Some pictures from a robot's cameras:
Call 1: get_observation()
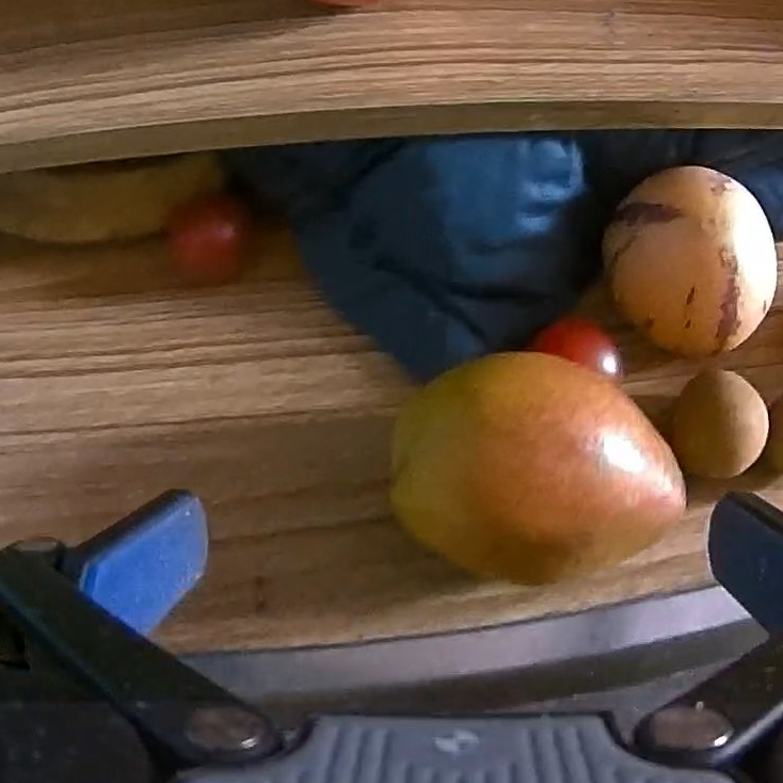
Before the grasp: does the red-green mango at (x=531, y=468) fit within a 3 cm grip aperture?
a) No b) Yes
a
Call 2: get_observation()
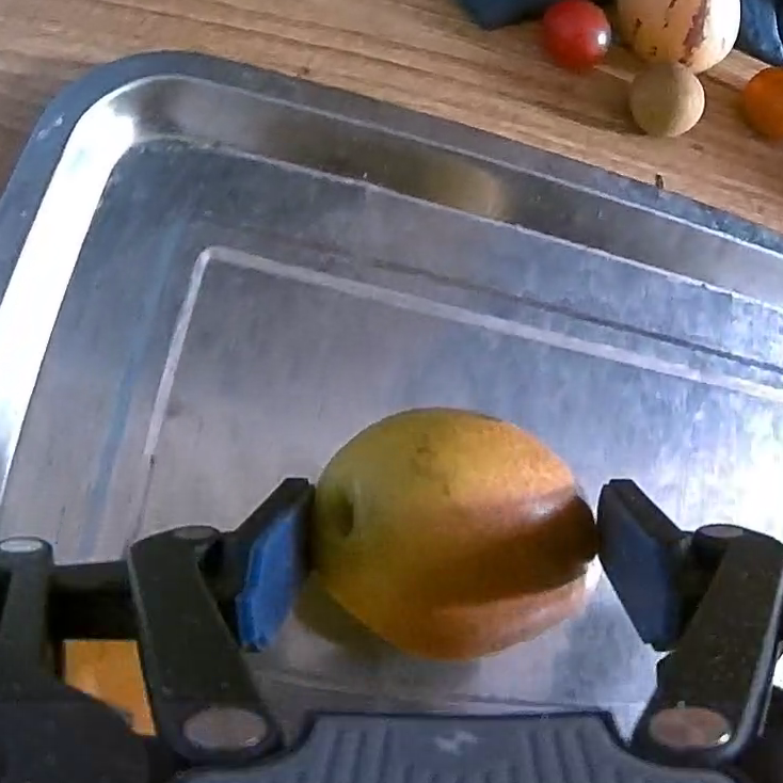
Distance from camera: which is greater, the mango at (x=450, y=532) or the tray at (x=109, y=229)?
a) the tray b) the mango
a
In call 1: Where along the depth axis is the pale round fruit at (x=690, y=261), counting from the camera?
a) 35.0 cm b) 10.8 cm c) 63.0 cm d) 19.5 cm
d
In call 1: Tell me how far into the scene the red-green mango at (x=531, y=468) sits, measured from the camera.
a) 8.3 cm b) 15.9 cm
b
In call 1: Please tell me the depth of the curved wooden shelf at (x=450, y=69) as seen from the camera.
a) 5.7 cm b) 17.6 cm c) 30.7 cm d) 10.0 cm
b
